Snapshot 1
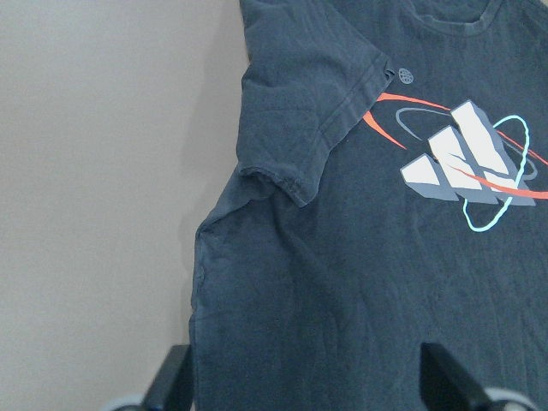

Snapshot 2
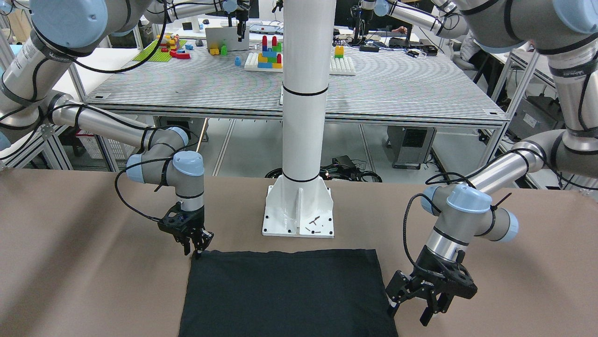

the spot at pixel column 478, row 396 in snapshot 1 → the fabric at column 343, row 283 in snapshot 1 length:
18 cm
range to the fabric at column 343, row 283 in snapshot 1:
29 cm
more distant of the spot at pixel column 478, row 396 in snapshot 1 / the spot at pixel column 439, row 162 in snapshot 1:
The spot at pixel column 439, row 162 in snapshot 1
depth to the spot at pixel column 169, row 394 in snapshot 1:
11 cm
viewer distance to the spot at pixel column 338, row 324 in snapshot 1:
27 cm
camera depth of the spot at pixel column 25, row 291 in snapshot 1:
22 cm
